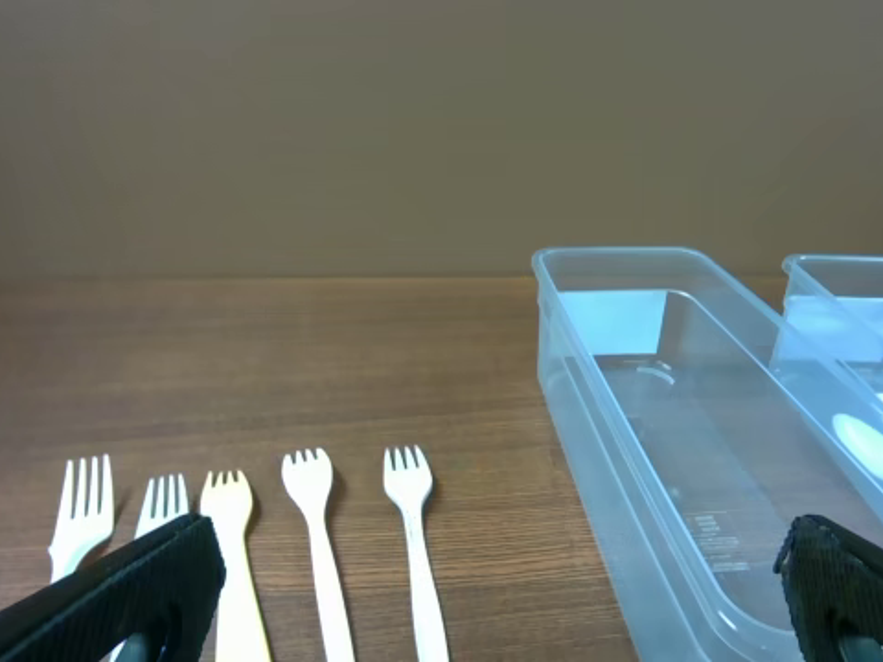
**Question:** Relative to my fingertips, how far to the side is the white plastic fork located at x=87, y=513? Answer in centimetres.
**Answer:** left 23.1

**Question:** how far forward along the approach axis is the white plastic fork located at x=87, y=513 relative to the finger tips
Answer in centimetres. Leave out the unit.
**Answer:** 17.8

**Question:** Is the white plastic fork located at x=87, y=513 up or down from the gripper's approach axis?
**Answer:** down

